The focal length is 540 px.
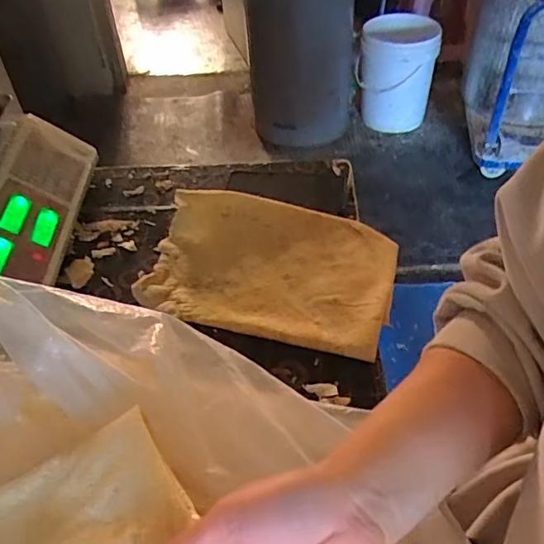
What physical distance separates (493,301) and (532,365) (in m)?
0.044

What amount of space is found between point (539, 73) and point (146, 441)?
5.973 ft

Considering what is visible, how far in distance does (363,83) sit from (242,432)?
1.905 metres

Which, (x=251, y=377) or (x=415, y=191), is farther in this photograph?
(x=415, y=191)

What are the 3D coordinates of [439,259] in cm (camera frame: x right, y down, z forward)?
(63.2, -4.8, 204.2)

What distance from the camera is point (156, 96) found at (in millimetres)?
2276

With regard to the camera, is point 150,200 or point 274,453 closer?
point 274,453

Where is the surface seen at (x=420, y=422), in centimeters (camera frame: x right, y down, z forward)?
(8.6, 8.8, 31.4)

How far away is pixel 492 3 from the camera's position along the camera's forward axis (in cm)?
196.7

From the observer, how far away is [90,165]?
71.6 cm

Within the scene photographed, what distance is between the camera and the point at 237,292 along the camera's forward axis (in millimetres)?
587

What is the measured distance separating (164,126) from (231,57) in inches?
17.20

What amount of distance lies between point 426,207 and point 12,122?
162.8 cm

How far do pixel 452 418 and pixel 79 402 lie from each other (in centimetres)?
24.7

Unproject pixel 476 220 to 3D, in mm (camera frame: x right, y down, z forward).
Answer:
(782, -198, 2067)

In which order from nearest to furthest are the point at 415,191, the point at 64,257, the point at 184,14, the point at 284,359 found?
the point at 284,359 < the point at 64,257 < the point at 415,191 < the point at 184,14

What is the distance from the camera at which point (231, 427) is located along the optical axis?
38.1cm

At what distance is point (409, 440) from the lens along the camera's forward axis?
1.004ft

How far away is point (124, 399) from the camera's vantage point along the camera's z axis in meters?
0.372

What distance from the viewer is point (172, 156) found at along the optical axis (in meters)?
2.186

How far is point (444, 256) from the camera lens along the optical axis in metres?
2.025

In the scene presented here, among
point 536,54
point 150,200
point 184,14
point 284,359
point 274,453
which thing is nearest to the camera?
point 274,453

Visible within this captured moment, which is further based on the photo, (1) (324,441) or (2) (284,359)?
(2) (284,359)
